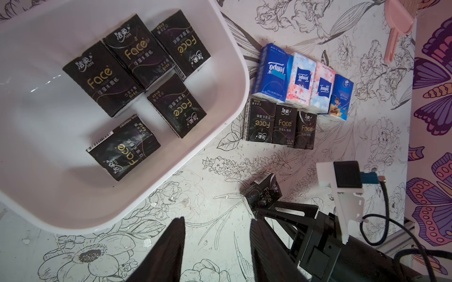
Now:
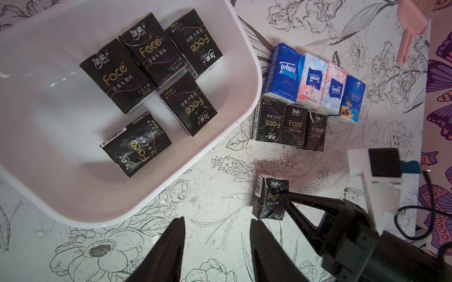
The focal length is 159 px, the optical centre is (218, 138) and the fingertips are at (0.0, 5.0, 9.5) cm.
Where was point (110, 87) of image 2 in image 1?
[95, 90]
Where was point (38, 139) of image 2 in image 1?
[21, 146]
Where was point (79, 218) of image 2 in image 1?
[67, 225]
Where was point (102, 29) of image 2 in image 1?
[85, 31]
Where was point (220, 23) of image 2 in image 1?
[207, 24]
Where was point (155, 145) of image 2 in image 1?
[143, 148]
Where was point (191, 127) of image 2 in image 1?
[180, 129]
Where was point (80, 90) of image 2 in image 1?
[64, 94]
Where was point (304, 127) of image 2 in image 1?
[293, 126]
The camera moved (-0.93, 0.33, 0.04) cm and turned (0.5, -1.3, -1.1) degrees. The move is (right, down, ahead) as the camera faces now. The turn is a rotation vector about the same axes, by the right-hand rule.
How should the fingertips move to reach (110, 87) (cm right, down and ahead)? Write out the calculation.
Same point in image 1: (95, 90)
Lens distortion: small
Without the rotation = (95, 90) rotated by (-0.5, 1.3, 1.1) degrees = (102, 90)
Parallax in x = 102 - 110 = -8 px, too small to triangulate
Depth ≈ 17.2 cm
Right of the camera ≈ -11.7 cm
Down from the camera ≈ -5.2 cm
From the fingertips = (right, down, depth) - fingertips = (-11.7, -5.2, 17.2) - (0.0, 5.0, 9.5) = (-11.7, -10.2, 7.7) cm
Between the fingers? no
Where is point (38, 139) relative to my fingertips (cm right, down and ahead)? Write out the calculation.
Same point in image 1: (21, 146)
Lens distortion: small
Without the rotation = (21, 146) rotated by (-0.5, 1.3, 1.1) degrees = (30, 144)
Parallax in x = 30 - 38 = -8 px, too small to triangulate
Depth ≈ 16.8 cm
Right of the camera ≈ -19.2 cm
Down from the camera ≈ 0.1 cm
From the fingertips = (right, down, depth) - fingertips = (-19.2, 0.1, 16.8) - (0.0, 5.0, 9.5) = (-19.2, -4.9, 7.3) cm
Between the fingers? no
